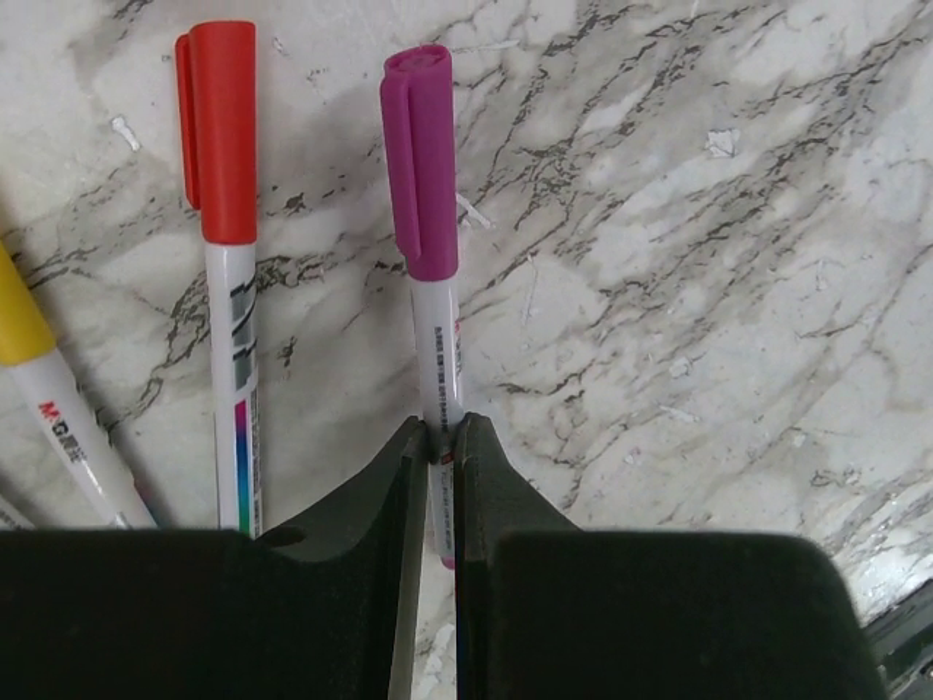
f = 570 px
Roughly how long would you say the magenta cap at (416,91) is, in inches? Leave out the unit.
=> 1.6
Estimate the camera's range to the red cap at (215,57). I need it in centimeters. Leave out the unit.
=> 10.5
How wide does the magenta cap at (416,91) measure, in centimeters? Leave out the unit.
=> 1.2
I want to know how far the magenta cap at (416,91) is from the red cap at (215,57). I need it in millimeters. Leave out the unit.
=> 40
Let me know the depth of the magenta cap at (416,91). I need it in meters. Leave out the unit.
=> 0.096
